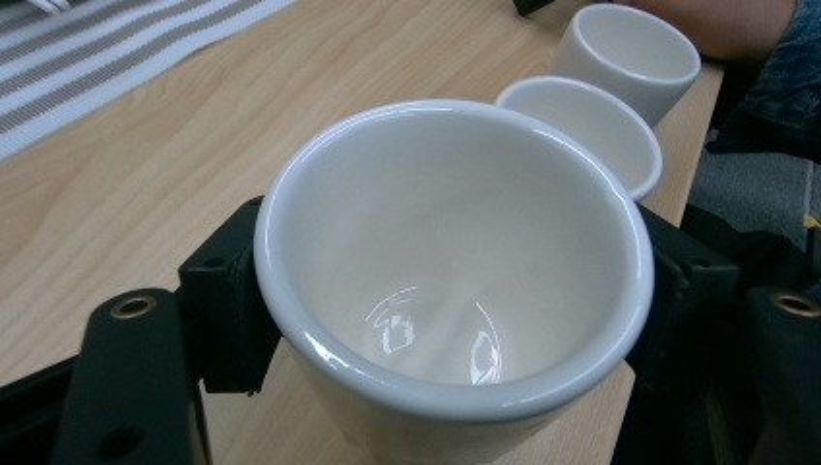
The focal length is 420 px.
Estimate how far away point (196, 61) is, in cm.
24.4
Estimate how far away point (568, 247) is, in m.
0.094
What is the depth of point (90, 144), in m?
0.200
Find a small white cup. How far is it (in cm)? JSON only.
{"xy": [566, 101], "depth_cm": 16.8}
